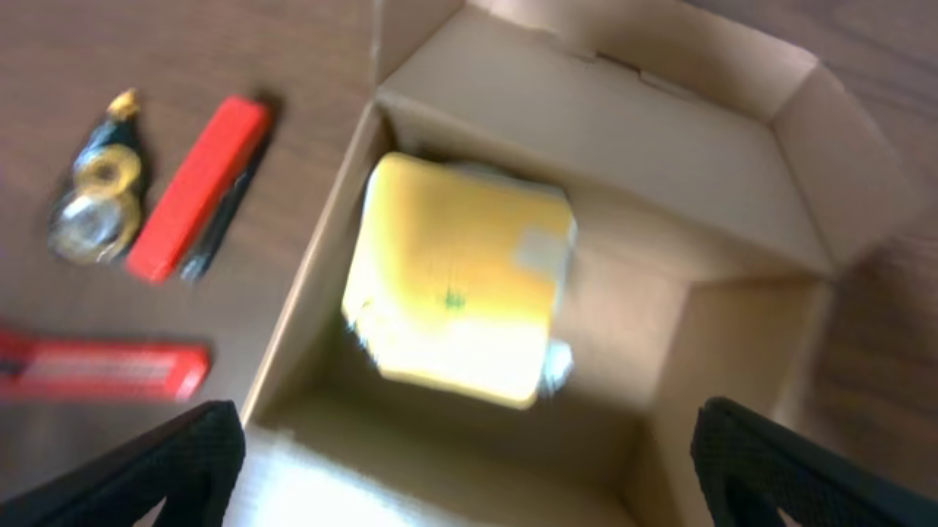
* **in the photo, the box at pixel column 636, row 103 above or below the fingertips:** Above
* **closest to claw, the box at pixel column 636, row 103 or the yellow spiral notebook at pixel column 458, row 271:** The yellow spiral notebook
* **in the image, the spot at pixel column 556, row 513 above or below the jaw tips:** Below
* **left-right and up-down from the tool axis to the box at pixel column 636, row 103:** Right by 8.7 cm, then up by 4.4 cm
